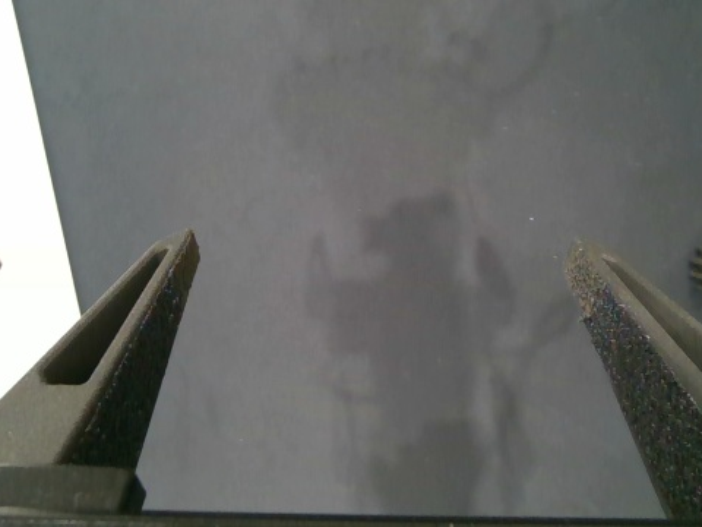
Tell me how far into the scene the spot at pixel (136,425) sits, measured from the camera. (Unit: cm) around 8.7 centimeters
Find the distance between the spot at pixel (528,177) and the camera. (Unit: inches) around 11.6 inches
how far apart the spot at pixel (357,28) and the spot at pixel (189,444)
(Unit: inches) around 12.4 inches
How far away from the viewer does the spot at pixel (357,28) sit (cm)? around 29.3 centimeters
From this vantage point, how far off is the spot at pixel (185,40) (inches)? around 12.1 inches
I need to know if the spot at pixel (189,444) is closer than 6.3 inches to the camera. no
